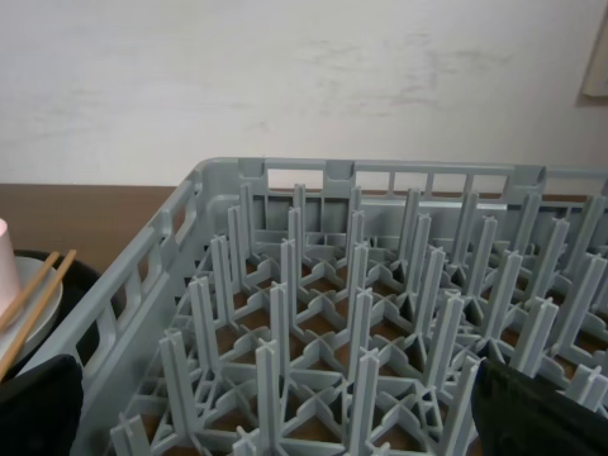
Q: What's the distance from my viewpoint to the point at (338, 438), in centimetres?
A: 25.5cm
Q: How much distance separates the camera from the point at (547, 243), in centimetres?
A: 36.5cm
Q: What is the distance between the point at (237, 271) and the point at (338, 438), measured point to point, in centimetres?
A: 18.3cm
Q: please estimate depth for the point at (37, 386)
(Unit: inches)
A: 2.9in
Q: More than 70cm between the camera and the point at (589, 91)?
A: No
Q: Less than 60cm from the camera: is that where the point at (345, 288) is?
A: Yes
